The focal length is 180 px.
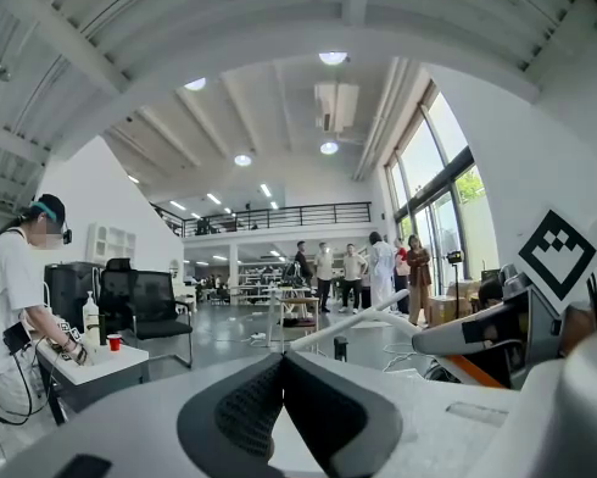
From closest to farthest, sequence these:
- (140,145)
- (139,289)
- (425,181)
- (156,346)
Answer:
1. (139,289)
2. (156,346)
3. (425,181)
4. (140,145)

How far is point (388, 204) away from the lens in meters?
5.43

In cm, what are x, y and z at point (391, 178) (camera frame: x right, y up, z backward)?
(297.5, 195.9, -554.6)

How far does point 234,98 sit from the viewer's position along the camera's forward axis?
440.6 centimetres

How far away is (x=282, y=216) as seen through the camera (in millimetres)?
6484

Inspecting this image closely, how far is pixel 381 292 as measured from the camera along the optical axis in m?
3.28

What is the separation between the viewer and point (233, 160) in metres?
6.87

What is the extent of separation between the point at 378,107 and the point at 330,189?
10.278ft

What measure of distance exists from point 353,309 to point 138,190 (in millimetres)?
5839

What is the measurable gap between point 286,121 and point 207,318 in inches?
235.14

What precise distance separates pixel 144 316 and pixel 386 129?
6150 millimetres

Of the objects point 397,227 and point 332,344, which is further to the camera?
point 397,227

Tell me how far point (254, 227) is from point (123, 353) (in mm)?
5950

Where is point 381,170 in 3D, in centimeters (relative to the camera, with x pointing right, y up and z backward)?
(270.7, 226.0, -566.0)

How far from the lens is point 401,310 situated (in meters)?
3.68

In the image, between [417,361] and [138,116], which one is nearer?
[417,361]

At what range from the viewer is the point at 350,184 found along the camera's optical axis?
656.3cm

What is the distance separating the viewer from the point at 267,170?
267.95 inches

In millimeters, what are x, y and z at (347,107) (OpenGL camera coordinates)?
(1297, 3393, -4255)

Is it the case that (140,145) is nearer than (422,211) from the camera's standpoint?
No

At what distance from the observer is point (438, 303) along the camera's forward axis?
2313 millimetres

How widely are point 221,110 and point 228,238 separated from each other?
423.7cm

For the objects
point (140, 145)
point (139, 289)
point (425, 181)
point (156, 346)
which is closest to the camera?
point (139, 289)
